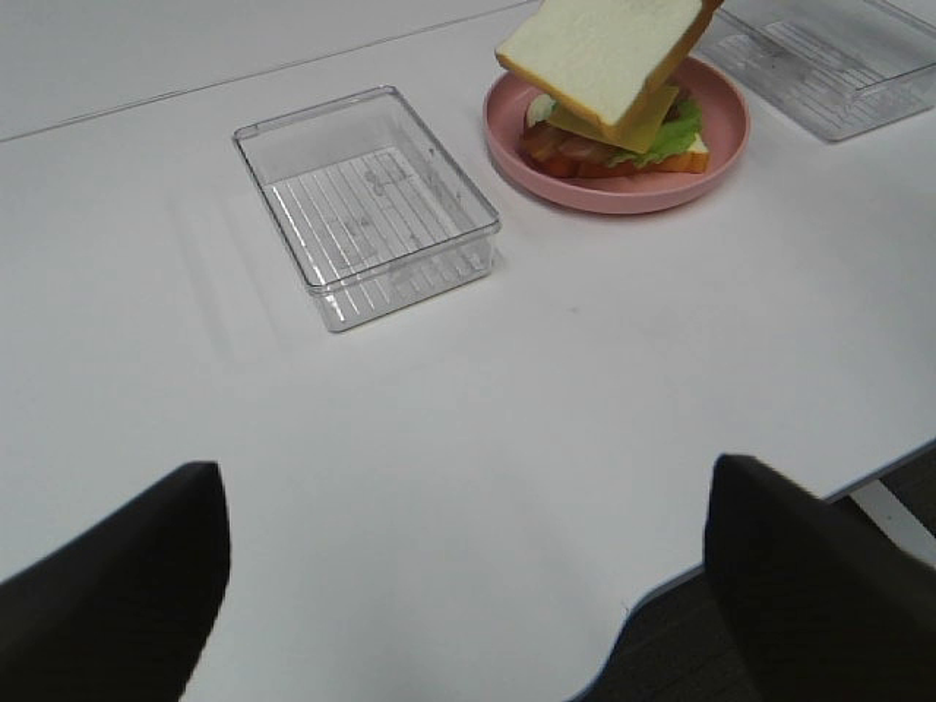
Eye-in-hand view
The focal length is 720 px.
Q1. If you start at the tray near (x=385, y=225) and move toward the sandwich near (x=609, y=116) in the picture, do you go down or up?
A1. up

Q2. Left or right: which way does the plate near (x=726, y=120) travel to reach the tray near (x=385, y=225) in this shot?
A2. left

Q3. To reach the tray near (x=385, y=225), does the sandwich near (x=609, y=116) need to go left or right, judging by the image?
A3. left

Q4. Is the tray near (x=385, y=225) narrow enough to fit in the gripper, which opens to 6 cm? (Y/N)
A4. N.

